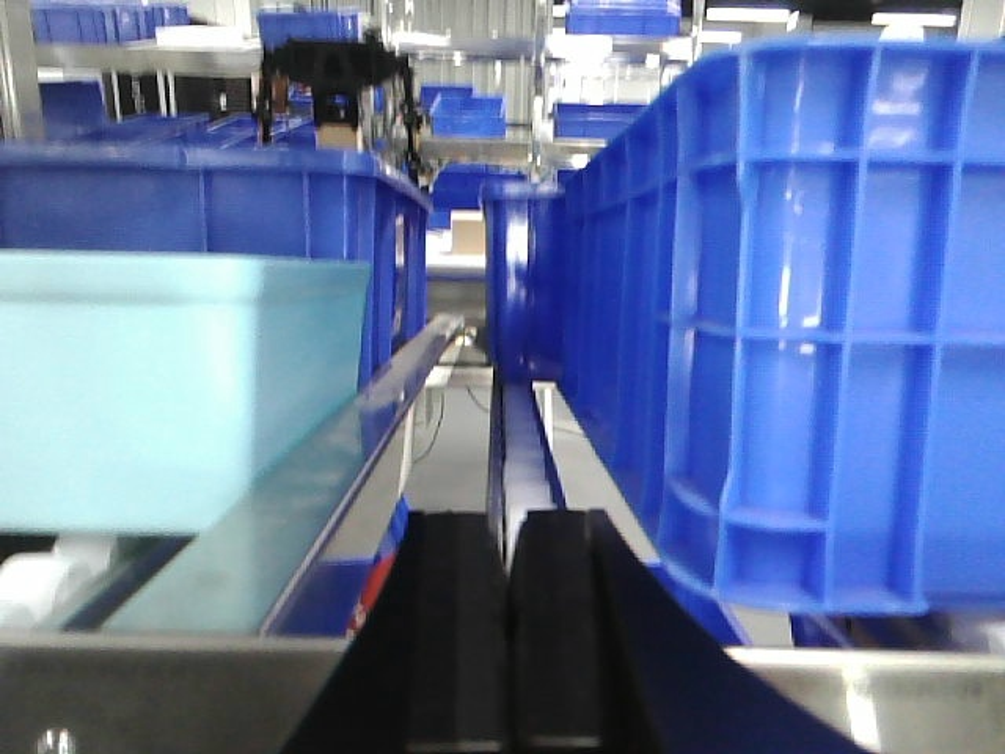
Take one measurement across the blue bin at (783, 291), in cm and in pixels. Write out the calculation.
Real span ≈ 16.7 cm
Edges: (783, 41), (783, 608)
Span in the image = 608 - 41 = 567 px
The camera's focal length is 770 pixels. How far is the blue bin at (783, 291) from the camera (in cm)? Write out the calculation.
Distance from the camera = focal length × real span / span in the image = 770 × 16.7 / 567 = 22.7 cm
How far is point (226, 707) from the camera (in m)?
0.192
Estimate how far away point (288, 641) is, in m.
0.197
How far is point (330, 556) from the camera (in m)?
0.276
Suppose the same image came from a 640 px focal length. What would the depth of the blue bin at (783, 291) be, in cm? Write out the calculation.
Distance from the camera = focal length × real span / span in the image = 640 × 16.7 / 567 = 18.9 cm
